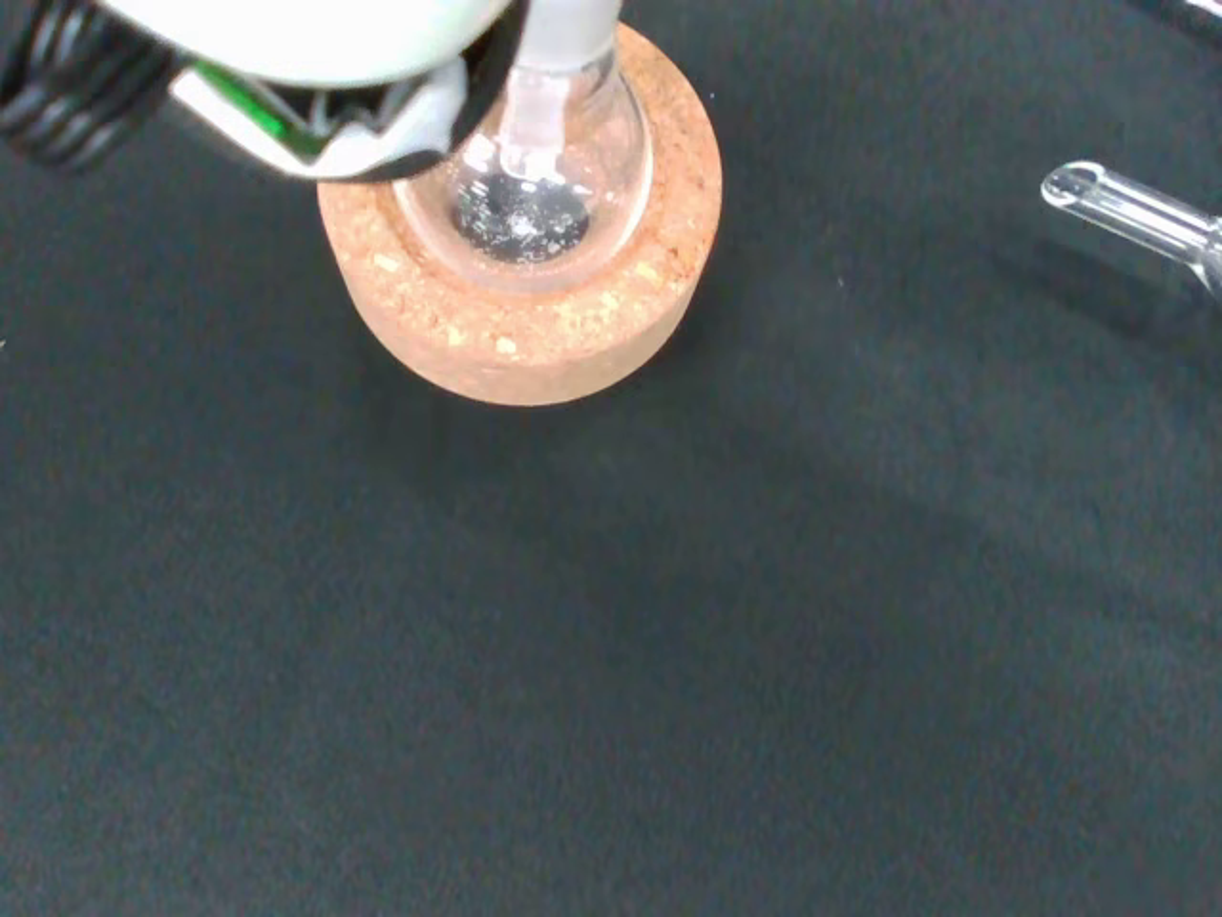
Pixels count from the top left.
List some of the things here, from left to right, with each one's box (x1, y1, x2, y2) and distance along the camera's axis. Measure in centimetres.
1. round cork ring: [319, 25, 722, 405]; 22.1 cm
2. clear glass tube: [395, 0, 653, 294]; 21.6 cm
3. clear glass tube: [1041, 162, 1222, 298]; 26.0 cm

